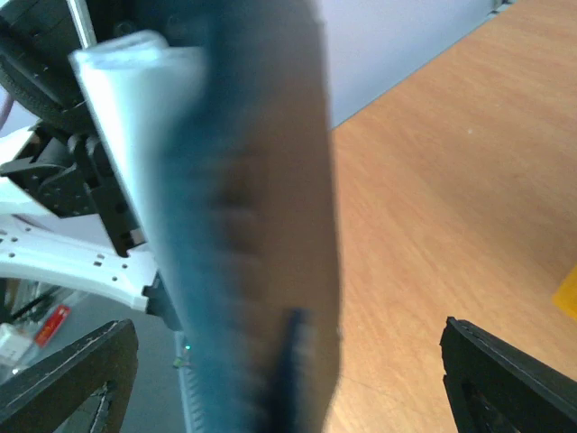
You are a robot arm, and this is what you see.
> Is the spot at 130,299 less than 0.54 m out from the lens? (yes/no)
Yes
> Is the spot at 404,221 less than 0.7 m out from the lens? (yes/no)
Yes
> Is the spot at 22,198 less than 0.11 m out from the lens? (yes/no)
No
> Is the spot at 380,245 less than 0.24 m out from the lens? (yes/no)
No
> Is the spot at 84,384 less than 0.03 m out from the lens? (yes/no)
No
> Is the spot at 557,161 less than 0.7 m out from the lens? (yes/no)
Yes
